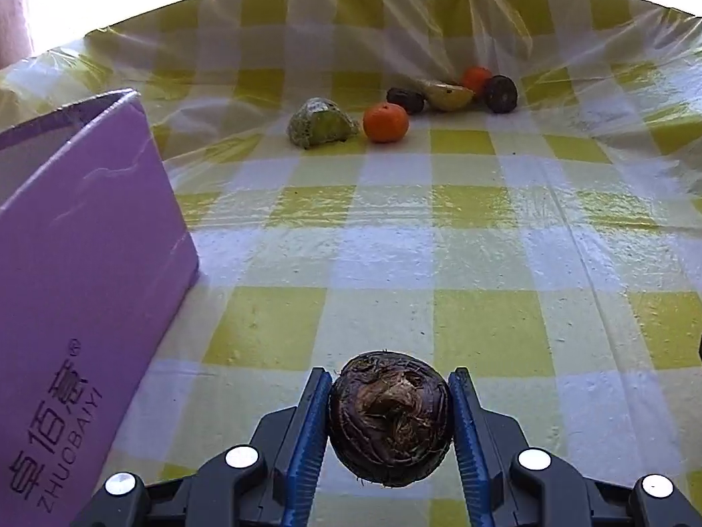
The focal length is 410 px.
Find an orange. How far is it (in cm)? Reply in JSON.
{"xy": [385, 121], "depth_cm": 34.5}
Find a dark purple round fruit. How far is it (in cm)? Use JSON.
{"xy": [389, 414], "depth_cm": 10.2}
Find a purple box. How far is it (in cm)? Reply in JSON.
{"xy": [69, 260], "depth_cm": 12.5}
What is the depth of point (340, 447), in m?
0.105
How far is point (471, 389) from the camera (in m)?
0.105
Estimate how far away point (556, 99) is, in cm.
40.8
